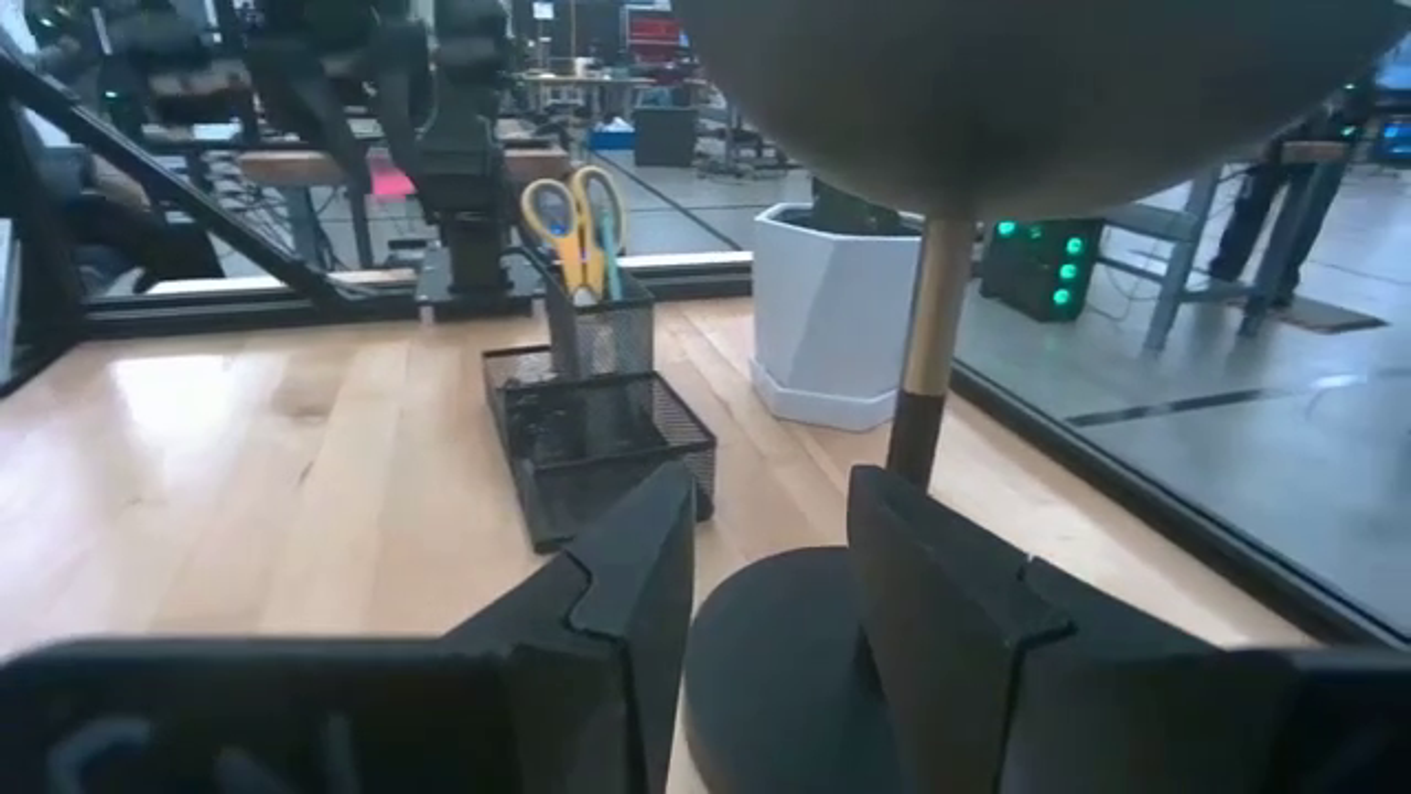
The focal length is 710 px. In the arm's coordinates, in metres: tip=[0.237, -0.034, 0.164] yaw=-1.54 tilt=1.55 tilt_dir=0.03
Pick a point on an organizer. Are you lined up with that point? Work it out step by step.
Organizer: at (589, 431)
Going straight down, the gripper lands: below the image
Error right in the image ≈ -0.079 m
Error up in the image ≈ 0.310 m
Image right, in the arm's axes = (cos(yaw), sin(yaw)) = (cos(-1.54), sin(-1.54)) = (0.031, -1.000)
Image up, in the arm's axes = (-sin(yaw), cos(yaw)) = (1.000, 0.031)
Move = error right × image right + error up × image up = -0.079 × (0.031, -1.000) + 0.310 × (1.000, 0.031) = (0.308, 0.089) m
Target = tip + move = (0.237, -0.034) + (0.308, 0.089) = (0.545, 0.055) m
Distance to move = √(0.308² + 0.089²) = 0.321 m
Lined up (within 0.02 m)? 0.321 ≥ 0.02, so no
